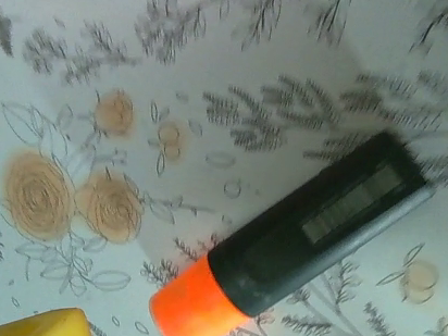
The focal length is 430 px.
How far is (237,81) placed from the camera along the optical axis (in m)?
0.146

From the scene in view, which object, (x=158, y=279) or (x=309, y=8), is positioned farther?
(x=158, y=279)

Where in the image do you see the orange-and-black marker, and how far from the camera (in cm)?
(289, 238), 13.1 cm

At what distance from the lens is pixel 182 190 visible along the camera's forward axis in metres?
0.162

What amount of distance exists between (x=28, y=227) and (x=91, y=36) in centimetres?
9.1

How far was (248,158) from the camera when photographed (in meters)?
0.148

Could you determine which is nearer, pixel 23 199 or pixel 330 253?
pixel 330 253

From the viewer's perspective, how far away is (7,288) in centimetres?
21.4

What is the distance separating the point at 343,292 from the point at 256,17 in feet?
0.315

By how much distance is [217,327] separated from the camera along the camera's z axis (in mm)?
146

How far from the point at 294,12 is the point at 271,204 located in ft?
0.209

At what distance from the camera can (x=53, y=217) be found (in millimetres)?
193

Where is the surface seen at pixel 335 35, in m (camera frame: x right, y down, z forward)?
(0.035, -0.041, 0.129)

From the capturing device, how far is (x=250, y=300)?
138 millimetres

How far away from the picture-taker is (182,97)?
15.7 centimetres

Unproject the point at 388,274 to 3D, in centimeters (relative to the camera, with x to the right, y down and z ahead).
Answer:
(5.3, 3.4, 13.1)

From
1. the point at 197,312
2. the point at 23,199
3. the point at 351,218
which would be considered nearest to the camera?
the point at 351,218

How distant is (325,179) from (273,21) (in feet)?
0.180
